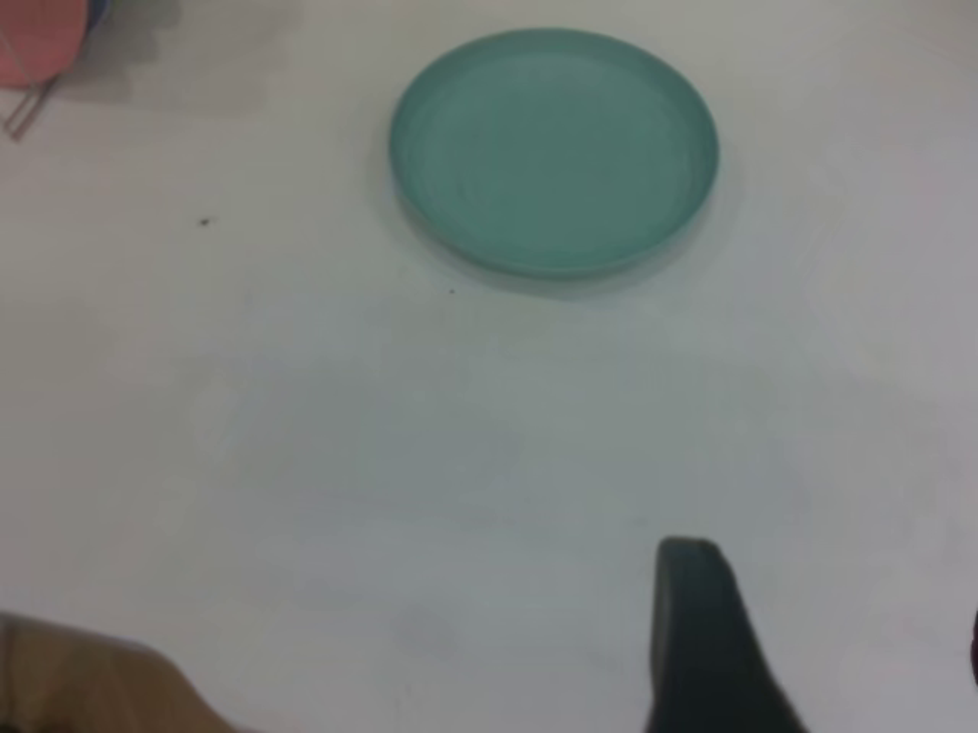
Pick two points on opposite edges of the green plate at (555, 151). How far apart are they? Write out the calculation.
True span ~ 19.5 cm
Opposite edges: (390, 153), (717, 153)
Apparent span = 717 - 390 = 327 px
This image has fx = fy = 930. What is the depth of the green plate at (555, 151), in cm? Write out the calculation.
Depth = focal length * true span / apparent span = 930 * 19.5 / 327 = 55.5 cm
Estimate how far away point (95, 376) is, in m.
0.49
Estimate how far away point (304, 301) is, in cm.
51.7
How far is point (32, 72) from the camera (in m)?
0.58
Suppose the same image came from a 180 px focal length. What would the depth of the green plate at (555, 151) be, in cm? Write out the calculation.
Depth = focal length * true span / apparent span = 180 * 19.5 / 327 = 10.7 cm
